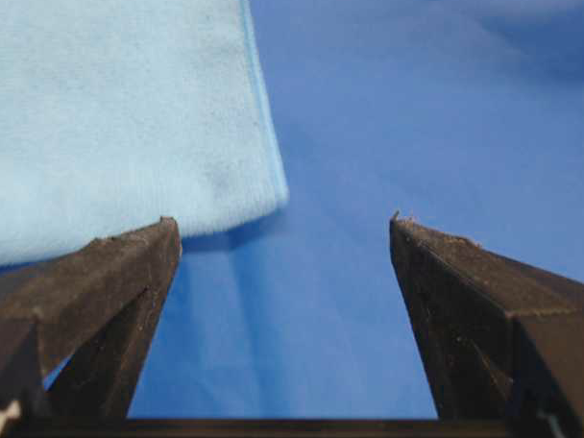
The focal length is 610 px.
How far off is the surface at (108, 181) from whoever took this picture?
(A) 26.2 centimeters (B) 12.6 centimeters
(A) 26.2 centimeters
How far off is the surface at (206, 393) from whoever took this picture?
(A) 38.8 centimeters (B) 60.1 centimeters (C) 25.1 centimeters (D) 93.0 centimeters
(C) 25.1 centimeters
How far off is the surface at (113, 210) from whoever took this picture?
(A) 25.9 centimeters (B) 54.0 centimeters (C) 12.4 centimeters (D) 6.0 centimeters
(A) 25.9 centimeters
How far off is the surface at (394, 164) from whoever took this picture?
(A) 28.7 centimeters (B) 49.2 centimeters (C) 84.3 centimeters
(A) 28.7 centimeters
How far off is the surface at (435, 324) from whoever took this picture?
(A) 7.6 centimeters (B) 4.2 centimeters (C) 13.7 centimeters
(C) 13.7 centimeters
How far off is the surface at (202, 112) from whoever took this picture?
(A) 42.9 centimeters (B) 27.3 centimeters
(B) 27.3 centimeters
